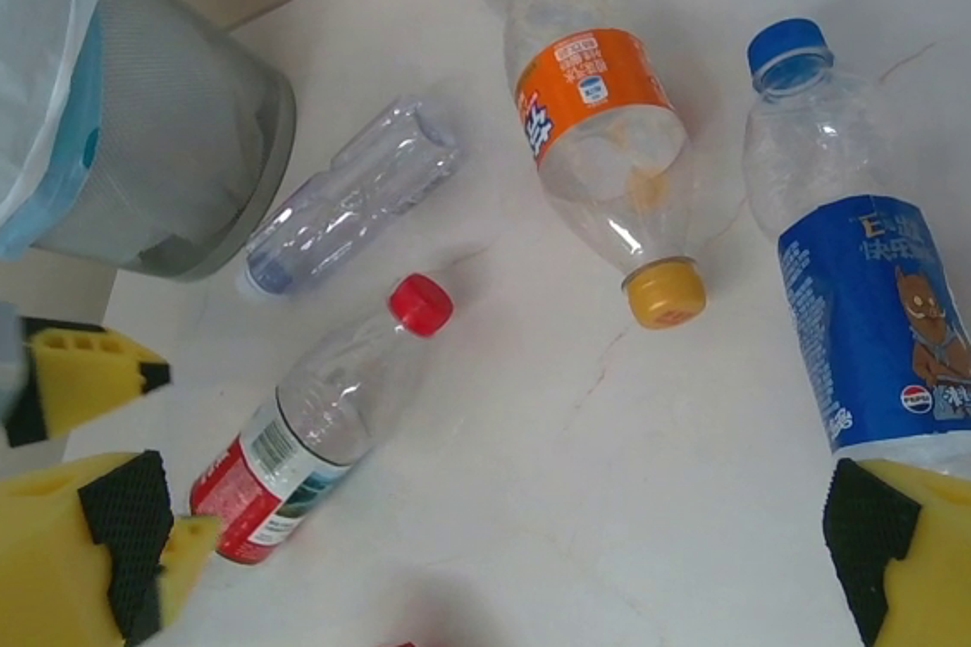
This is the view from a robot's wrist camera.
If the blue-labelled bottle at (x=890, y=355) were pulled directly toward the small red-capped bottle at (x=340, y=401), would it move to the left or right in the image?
Left
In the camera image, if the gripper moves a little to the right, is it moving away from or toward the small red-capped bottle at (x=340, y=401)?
Away from
